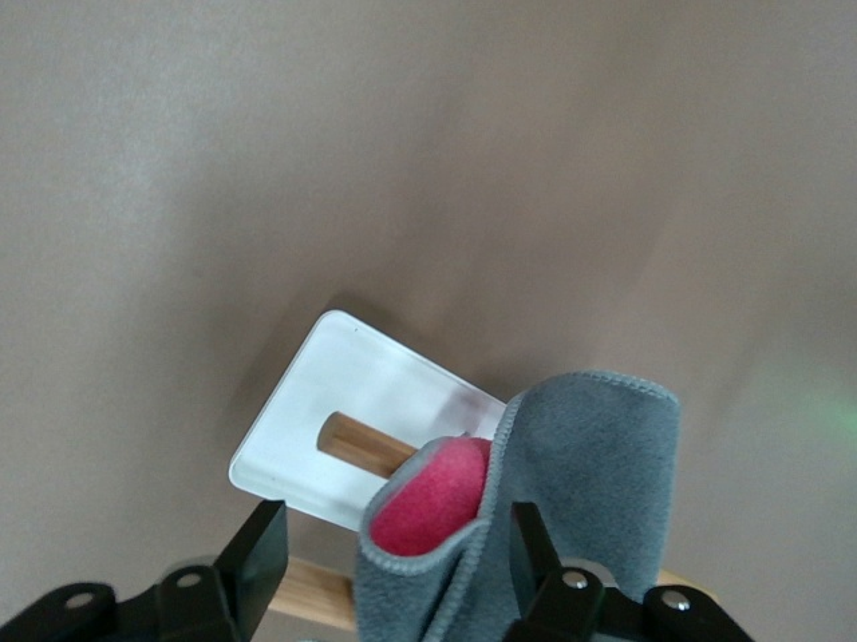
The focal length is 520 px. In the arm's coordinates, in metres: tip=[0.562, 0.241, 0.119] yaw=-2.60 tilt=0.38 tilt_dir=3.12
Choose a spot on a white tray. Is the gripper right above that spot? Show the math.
White tray: pixel (350, 368)
Spot straight below the gripper: (400, 522)
Offset right in the picture ≈ 0.007 m (measured parallel to the ground, though from here the point appears left of the landing spot)
Offset up in the picture ≈ 0.009 m
Picture right, in the arm's axes = (cos(yaw), sin(yaw)) = (cos(-2.60), sin(-2.60)) = (-0.857, -0.516)
Picture up, in the arm's axes = (-sin(yaw), cos(yaw)) = (0.516, -0.857)
Move = offset right · picture right + offset up · picture up = 0.007 · (-0.857, -0.516) + 0.009 · (0.516, -0.857) = (-0.001, -0.011) m
Target = tip + move = (0.562, 0.241) + (-0.001, -0.011) = (0.561, 0.230) m
Distance to move = √((-0.001)² + (-0.011)²) = 0.011 m
Lined up (within 0.02 m)? 0.011 < 0.02, so yes
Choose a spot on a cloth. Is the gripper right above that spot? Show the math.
Cloth: pixel (584, 442)
Spot straight below the gripper: (400, 522)
Offset right in the picture ≈ 0.069 m
Offset up in the picture ≈ 0.013 m
Picture right, in the arm's axes = (cos(yaw), sin(yaw)) = (cos(-2.60), sin(-2.60)) = (-0.857, -0.516)
Picture up, in the arm's axes = (-sin(yaw), cos(yaw)) = (0.516, -0.857)
Move = offset right · picture right + offset up · picture up = 0.069 · (-0.857, -0.516) + 0.013 · (0.516, -0.857) = (-0.052, -0.047) m
Target = tip + move = (0.562, 0.241) + (-0.052, -0.047) = (0.510, 0.194) m
Distance to move = √((-0.052)² + (-0.047)²) = 0.070 m
Lined up (within 0.02 m)? 0.070 ≥ 0.02, so no
